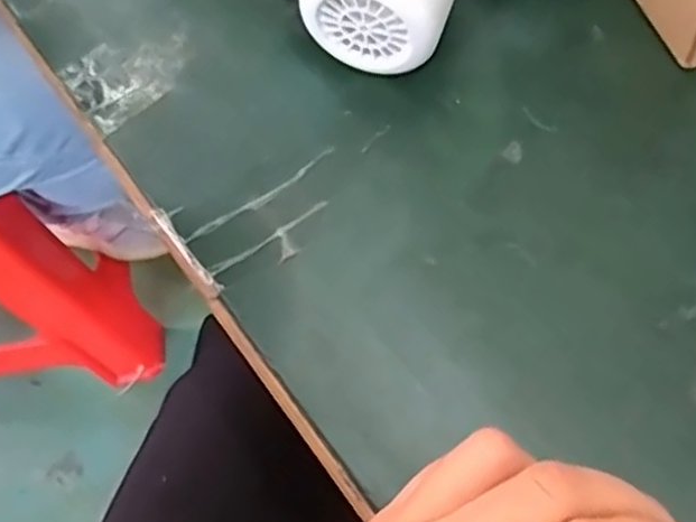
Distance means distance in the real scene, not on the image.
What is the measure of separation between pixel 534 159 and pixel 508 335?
7.8cm

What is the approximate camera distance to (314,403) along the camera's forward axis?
0.27 metres

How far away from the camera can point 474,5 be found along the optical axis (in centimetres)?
34.1

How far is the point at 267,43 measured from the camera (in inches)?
14.08

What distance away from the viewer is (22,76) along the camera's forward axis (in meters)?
0.58

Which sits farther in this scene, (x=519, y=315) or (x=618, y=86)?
(x=618, y=86)

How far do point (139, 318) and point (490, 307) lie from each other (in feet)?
2.82

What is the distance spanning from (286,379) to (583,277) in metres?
0.12

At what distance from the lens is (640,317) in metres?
0.27

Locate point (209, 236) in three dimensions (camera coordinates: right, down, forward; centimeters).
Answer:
(-5.4, -1.0, 30.6)

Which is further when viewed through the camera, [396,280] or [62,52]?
[62,52]

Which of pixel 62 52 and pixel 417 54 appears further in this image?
pixel 62 52

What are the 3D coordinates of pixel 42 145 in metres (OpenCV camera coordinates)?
(-0.234, -0.090, 0.611)

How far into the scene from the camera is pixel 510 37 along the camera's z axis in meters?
0.33

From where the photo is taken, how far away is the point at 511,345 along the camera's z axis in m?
0.27

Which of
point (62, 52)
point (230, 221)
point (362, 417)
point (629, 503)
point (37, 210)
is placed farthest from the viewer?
point (37, 210)

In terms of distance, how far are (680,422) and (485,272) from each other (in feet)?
0.28

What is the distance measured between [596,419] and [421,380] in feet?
0.20

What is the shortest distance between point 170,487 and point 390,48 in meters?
0.27

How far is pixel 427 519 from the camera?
19.5 cm

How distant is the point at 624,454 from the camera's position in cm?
25.8

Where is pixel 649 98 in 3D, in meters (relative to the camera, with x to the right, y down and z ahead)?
(0.127, -0.069, 0.313)

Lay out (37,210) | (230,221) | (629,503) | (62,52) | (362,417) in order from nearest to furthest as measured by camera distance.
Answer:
(629,503), (362,417), (230,221), (62,52), (37,210)
